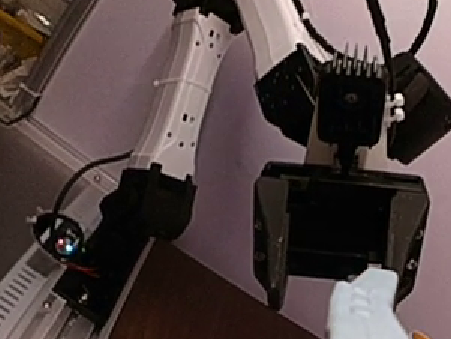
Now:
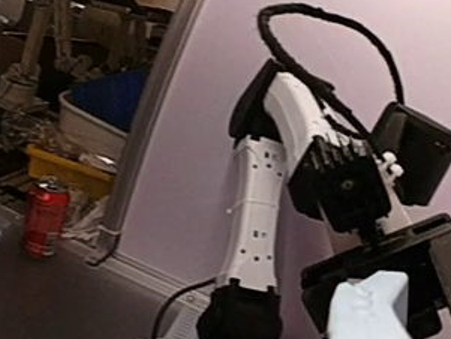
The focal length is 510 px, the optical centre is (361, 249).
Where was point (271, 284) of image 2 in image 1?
[190, 173]
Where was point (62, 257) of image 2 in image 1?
out of view
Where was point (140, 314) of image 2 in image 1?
[45, 182]
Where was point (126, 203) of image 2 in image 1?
[55, 66]
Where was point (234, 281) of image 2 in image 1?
[156, 166]
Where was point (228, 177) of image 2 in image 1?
[165, 61]
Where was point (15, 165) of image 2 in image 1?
out of view
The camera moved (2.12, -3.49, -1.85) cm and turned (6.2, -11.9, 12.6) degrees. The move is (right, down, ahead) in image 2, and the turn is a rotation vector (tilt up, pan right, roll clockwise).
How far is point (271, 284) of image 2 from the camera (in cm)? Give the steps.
Same point in image 1: (190, 173)
Lens distortion: too large to triangulate
Depth by eye ≈ 58.3 cm
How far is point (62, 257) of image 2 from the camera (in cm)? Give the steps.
Same point in image 1: out of view, so can't triangulate
Depth by eye ≈ 69.9 cm
